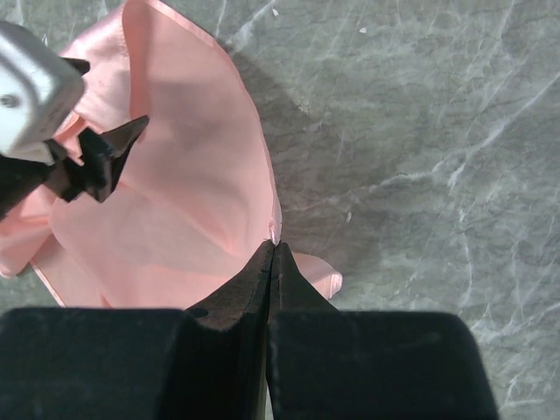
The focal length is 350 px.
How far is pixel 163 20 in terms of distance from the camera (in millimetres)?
316

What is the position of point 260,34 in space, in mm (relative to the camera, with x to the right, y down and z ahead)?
(-23, -151, 298)

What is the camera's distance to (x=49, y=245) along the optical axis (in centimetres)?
41.7

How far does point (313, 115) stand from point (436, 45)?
0.353ft

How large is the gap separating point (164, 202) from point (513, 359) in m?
0.351

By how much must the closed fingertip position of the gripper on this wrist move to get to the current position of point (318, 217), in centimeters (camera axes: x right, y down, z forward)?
(3.5, -1.0, 16.3)

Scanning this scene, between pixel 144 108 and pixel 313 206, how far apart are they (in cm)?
19.1

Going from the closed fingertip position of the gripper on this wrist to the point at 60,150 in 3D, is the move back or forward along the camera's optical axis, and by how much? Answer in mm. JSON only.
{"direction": "forward", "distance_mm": 50}

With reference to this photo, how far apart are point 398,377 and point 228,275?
0.334m

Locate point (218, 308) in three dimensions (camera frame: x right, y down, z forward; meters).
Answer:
(-0.016, 0.023, 0.079)

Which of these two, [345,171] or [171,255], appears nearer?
[345,171]

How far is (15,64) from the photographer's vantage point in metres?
0.140

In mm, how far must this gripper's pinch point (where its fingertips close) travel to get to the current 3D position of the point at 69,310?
116

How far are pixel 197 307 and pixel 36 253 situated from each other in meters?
0.450

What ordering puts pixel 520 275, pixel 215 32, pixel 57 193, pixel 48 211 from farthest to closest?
pixel 48 211
pixel 215 32
pixel 520 275
pixel 57 193

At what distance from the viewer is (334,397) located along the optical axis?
0.029 metres

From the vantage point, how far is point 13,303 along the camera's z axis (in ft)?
1.497

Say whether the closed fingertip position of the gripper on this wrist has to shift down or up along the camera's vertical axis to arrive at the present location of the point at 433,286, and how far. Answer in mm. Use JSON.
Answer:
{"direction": "down", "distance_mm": 49}

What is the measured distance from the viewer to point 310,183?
12.18 inches

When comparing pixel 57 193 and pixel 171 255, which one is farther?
pixel 171 255

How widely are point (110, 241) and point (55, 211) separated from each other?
6.2cm

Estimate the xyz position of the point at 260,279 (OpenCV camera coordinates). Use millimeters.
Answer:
(-8, 21, 100)

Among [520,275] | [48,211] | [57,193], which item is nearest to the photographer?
[57,193]

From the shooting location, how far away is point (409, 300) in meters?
0.303

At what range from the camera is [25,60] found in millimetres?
140

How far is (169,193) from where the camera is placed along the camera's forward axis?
0.351 meters

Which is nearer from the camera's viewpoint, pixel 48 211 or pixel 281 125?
pixel 281 125
